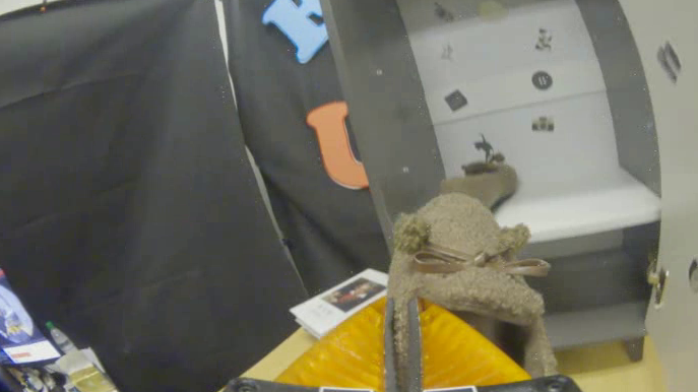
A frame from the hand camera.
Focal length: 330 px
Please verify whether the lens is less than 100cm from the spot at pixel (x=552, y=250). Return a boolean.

true

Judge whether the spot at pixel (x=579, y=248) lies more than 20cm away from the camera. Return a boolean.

true

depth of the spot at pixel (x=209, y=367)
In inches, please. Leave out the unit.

35.6

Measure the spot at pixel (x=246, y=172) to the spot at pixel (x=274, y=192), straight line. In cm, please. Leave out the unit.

13.8

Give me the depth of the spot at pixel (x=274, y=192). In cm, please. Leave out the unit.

118.2

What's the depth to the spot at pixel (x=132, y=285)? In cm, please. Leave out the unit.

82.7

